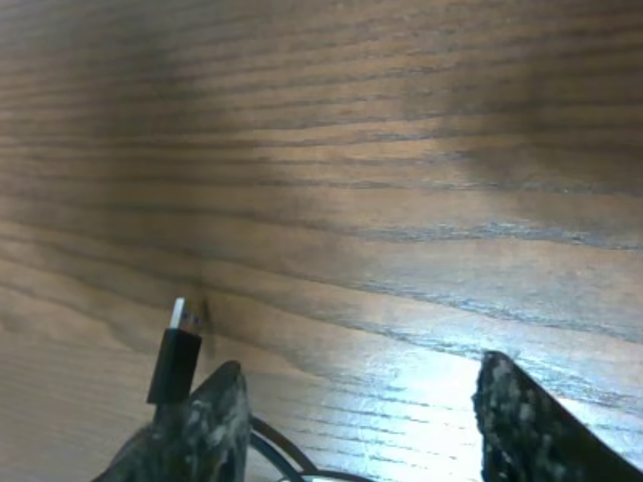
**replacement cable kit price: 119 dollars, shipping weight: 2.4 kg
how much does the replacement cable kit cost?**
the replacement cable kit costs 119 dollars.

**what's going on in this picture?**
a gripper with dark, speckled fingers is holding a black cable connector with a metal tip over a brown wood-grain surface with a bright reflection on it.

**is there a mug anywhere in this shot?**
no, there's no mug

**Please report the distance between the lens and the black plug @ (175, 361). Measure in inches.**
7.6 in

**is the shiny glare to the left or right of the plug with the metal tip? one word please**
right

